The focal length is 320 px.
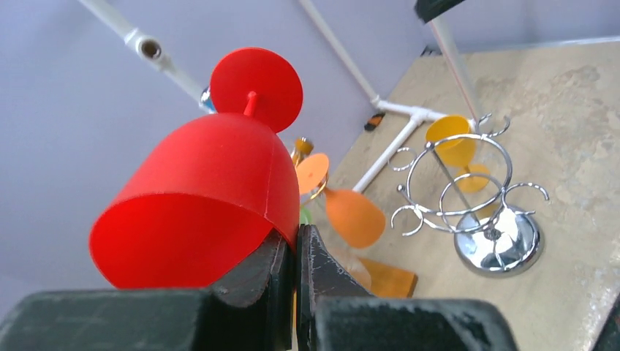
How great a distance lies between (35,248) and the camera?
63.3cm

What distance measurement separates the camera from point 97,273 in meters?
0.704

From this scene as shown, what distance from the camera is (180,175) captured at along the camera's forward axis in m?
0.109

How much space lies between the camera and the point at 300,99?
0.796ft

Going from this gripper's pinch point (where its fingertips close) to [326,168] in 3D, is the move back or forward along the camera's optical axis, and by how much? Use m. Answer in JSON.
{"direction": "forward", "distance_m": 0.309}

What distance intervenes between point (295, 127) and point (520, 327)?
67.2cm

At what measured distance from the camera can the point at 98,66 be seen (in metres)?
0.627

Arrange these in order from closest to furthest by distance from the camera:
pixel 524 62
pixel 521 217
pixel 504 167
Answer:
pixel 521 217 < pixel 504 167 < pixel 524 62

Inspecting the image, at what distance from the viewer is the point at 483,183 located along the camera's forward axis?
0.671 m

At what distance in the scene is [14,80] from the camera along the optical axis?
0.566m

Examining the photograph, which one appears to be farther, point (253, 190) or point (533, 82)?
point (533, 82)

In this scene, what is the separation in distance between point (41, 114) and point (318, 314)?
778mm

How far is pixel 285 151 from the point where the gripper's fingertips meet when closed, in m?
0.038

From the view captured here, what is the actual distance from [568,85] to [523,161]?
21.3 cm

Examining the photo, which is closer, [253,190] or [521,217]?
[253,190]

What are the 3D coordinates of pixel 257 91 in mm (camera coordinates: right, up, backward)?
(-42, 64, -236)

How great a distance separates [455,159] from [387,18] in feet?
1.986

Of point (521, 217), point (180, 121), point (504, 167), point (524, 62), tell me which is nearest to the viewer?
point (521, 217)

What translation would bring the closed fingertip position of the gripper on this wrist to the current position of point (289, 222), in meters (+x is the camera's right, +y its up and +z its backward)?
(-0.002, 0.007, 0.026)

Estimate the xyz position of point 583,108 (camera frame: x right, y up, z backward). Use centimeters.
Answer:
(54.9, 13.9, -63.5)

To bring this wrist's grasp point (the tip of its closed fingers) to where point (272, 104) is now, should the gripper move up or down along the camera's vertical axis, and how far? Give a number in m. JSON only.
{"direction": "up", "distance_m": 0.080}

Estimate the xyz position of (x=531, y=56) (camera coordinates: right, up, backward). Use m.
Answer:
(0.553, 0.305, -0.793)

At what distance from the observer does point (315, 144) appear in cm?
94.9

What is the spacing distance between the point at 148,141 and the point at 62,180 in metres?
0.179

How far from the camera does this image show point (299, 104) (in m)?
0.244

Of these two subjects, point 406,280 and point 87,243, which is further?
point 87,243

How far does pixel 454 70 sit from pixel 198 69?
555 mm
